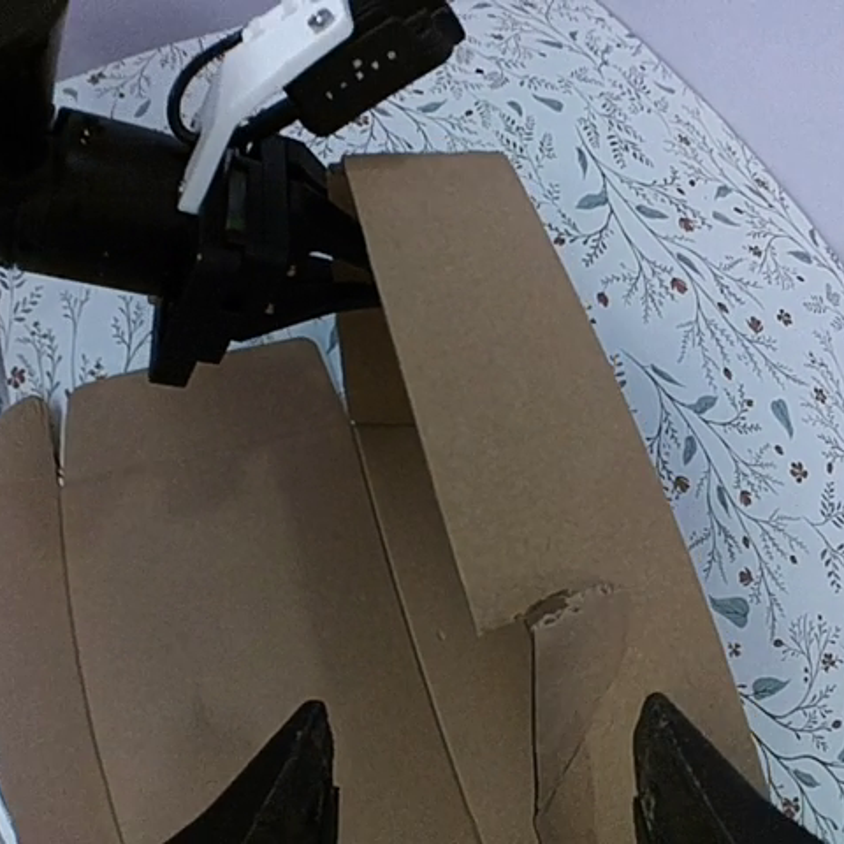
Prompt: In the approach direction, what's the distance between the fingertips and the box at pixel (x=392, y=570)?
Response: about 191 mm

Prompt: Left/right offset of the box with respect to the end effector?
Response: left by 45 mm

